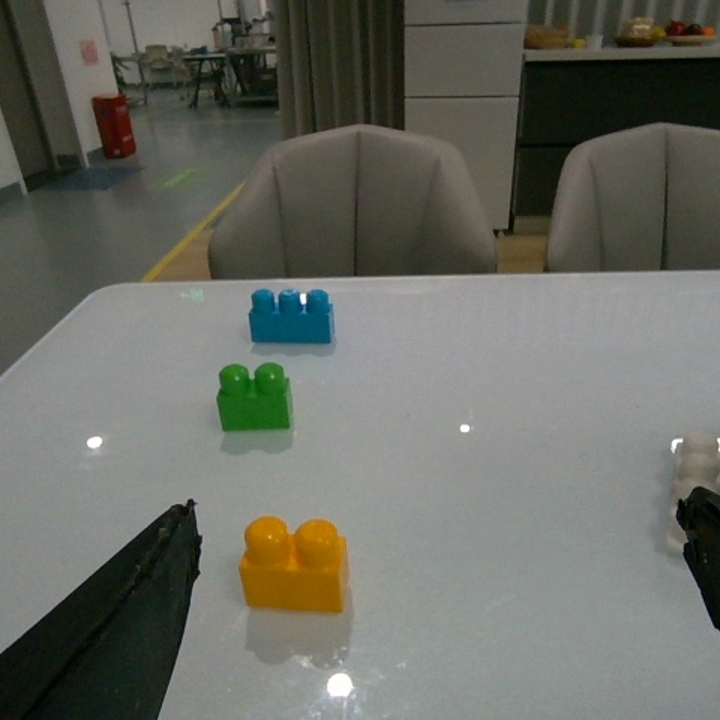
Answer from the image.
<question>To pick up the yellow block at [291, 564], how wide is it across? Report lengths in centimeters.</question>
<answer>6.7 centimeters</answer>
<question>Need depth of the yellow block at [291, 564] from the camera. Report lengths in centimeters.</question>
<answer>36.8 centimeters</answer>
